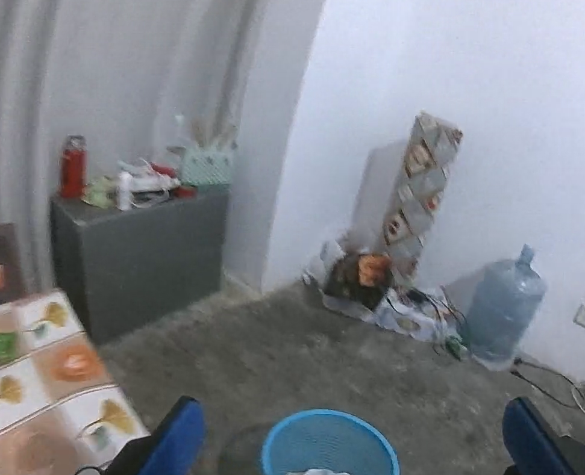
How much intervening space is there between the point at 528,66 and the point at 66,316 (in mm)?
1603

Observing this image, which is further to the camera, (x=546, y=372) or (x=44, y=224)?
(x=546, y=372)

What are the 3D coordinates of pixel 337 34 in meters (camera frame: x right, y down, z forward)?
(0.130, -0.728, 1.175)

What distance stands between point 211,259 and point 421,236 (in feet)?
2.64

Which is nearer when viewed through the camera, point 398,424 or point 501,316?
point 398,424

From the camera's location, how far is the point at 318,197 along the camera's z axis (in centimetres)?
150.0

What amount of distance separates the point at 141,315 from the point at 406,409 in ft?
2.86

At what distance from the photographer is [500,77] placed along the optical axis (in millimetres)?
1219

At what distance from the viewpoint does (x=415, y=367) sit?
3.830 feet

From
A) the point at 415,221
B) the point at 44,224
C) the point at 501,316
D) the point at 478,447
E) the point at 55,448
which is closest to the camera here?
the point at 55,448

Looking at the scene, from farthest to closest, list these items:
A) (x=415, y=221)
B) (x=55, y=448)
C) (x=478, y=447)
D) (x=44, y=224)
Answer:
(x=415, y=221)
(x=44, y=224)
(x=478, y=447)
(x=55, y=448)

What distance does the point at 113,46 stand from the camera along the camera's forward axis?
99.3 cm

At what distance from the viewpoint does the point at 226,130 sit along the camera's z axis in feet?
4.09

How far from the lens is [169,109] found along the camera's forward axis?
1.29 meters

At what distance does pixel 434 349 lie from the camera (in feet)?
4.20

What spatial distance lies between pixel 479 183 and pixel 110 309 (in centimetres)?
140.3

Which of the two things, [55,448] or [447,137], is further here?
[447,137]

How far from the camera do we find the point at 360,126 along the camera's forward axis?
1526 mm

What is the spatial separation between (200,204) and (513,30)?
1364 mm

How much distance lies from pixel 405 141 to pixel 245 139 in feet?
2.27

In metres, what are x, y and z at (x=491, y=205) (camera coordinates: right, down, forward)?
(0.789, -0.153, 1.339)

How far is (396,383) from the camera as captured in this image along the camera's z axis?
1.07 meters

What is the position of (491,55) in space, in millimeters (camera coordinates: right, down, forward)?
(754, -781, 1222)
